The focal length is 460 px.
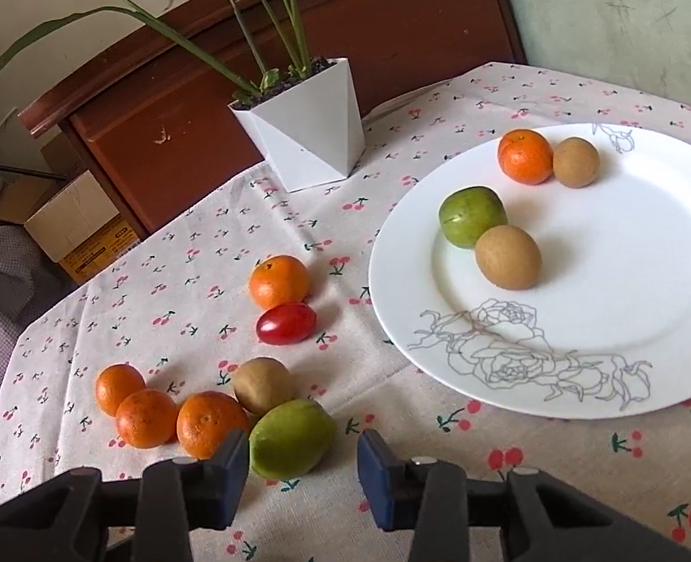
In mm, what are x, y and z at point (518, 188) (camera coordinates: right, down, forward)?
(98, -53, 249)

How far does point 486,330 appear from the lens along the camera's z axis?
0.606 feet

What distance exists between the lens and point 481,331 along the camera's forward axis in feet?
0.60

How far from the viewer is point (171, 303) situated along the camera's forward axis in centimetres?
31.3

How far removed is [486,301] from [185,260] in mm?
248

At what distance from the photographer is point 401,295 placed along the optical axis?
8.33 inches

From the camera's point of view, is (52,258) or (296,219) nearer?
(296,219)

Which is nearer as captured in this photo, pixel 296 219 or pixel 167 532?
pixel 167 532

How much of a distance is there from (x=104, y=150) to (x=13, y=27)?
1.645 feet

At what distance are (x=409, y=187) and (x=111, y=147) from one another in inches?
10.29

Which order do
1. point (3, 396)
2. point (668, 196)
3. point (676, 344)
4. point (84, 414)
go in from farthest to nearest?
1. point (3, 396)
2. point (84, 414)
3. point (668, 196)
4. point (676, 344)

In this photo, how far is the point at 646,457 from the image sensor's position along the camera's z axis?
125 mm

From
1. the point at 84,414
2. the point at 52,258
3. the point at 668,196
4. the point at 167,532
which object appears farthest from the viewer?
the point at 52,258

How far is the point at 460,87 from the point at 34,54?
683mm

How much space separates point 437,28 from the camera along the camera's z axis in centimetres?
41.4

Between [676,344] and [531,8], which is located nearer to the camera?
[676,344]

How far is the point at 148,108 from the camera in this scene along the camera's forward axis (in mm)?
362

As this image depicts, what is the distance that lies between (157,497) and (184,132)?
1.231 ft

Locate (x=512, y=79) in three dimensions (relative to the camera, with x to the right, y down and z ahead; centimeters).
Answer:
(16.1, -19.3, 39.6)

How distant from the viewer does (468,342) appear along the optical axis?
0.18 meters

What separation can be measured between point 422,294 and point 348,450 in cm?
7.7

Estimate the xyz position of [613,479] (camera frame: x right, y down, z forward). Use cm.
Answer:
(9.0, 6.1, 12.4)

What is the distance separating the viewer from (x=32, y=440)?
245 mm
